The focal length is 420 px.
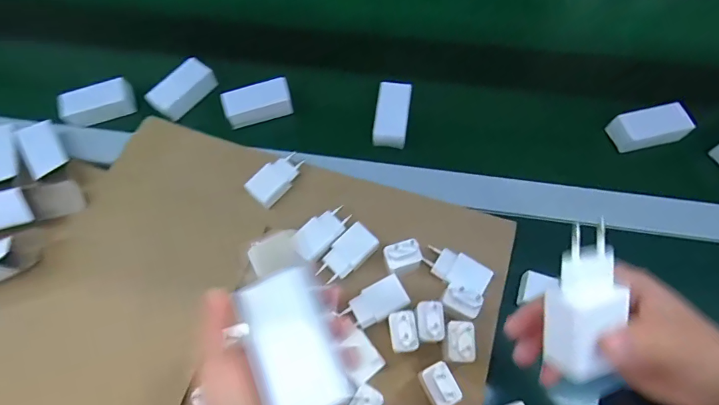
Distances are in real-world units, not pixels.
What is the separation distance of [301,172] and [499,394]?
367 millimetres

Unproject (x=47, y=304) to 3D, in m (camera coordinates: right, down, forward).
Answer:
(-0.384, 0.125, 0.518)

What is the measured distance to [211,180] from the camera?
0.602 metres

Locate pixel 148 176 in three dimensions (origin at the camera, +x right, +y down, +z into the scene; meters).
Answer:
(-0.291, -0.036, 0.581)

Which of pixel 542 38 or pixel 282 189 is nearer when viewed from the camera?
pixel 282 189

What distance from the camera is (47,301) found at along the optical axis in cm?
51.9

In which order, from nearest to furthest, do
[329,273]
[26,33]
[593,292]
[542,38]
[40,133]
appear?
1. [593,292]
2. [329,273]
3. [40,133]
4. [26,33]
5. [542,38]

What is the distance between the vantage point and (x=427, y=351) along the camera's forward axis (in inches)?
18.06

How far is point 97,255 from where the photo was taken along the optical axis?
54.2cm

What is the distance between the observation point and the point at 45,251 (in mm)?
530

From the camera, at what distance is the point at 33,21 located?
3.529 ft

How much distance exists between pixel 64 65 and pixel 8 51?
0.122 m

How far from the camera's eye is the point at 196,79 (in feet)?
2.032

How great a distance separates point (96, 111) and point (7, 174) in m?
0.138

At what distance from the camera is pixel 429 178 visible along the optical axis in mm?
564

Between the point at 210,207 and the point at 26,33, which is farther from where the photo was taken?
the point at 26,33

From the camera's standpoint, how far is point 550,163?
88.4 cm

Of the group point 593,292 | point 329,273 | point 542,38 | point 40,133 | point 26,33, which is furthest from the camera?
point 542,38

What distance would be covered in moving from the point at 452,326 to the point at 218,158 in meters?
0.393

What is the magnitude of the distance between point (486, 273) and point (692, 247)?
287 millimetres

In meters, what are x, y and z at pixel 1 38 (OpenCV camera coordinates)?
(-0.906, -0.415, 1.068)

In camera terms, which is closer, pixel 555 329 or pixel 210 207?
pixel 555 329

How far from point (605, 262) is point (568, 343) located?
1.93 inches
